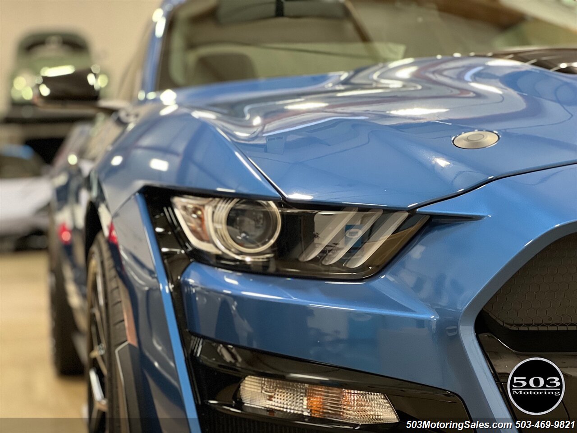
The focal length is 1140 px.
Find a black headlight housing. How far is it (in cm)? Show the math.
Position in the image: (290, 235)
Edges: (175, 228), (405, 241)
Span in pixels = √((405 - 175)² + (241 - 228)²) = 230 px
True span ≈ 41.7 cm
Distance from the camera = focal length × true span / span in pixels = 1140 × 41.7 / 230 = 206.7 cm
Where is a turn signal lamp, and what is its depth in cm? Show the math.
Position in the image: (317, 401)
Edges: (240, 389), (396, 412)
Span in pixels = √((396 - 240)² + (412 - 389)²) = 158 px
True span ≈ 27.6 cm
Distance from the camera = focal length × true span / span in pixels = 1140 × 27.6 / 158 = 199.1 cm
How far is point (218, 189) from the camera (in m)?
2.101
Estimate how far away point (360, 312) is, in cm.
194.2
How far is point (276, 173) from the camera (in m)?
2.060
